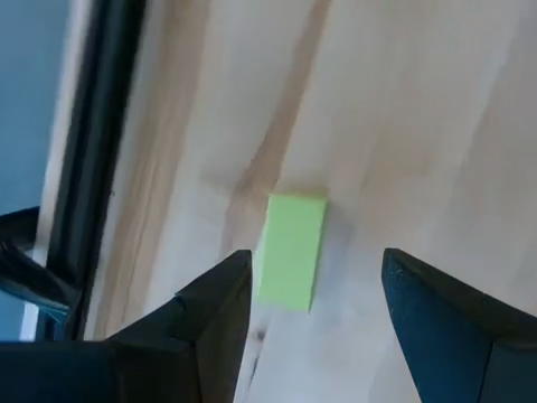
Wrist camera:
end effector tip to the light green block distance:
90 millimetres
